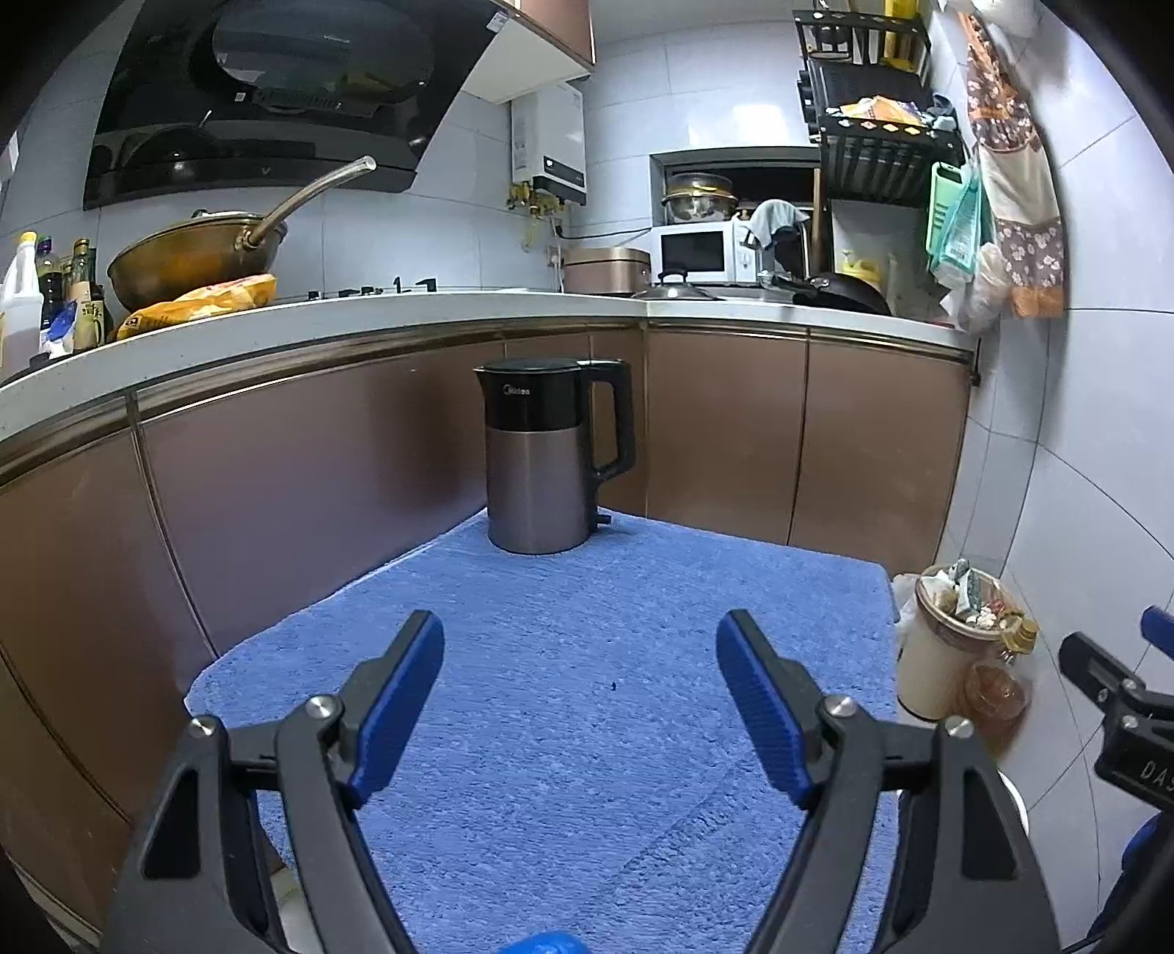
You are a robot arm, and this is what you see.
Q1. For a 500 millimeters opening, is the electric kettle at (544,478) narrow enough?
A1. Yep.

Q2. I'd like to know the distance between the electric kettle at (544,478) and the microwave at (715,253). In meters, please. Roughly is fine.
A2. 1.36 meters.

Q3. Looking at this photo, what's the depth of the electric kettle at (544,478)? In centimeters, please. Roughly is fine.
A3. 56 centimeters.

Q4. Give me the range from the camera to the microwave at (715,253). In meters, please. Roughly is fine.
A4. 1.45 meters.

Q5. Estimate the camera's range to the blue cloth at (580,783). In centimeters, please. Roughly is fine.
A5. 27 centimeters.

